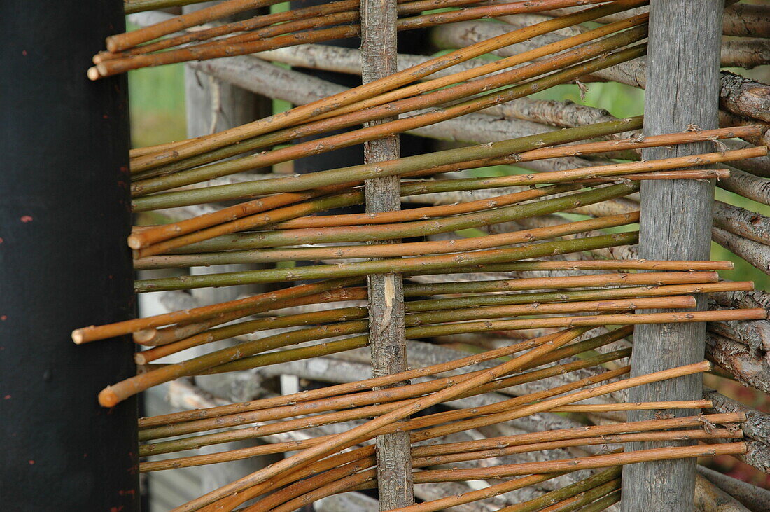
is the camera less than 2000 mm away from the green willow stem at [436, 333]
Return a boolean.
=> True
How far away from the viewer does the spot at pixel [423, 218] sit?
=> Approximately 1126 mm
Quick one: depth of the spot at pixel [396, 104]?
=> Approximately 1098 mm
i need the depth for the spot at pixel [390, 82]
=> Approximately 1096 mm
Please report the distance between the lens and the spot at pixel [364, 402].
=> Approximately 1127 mm
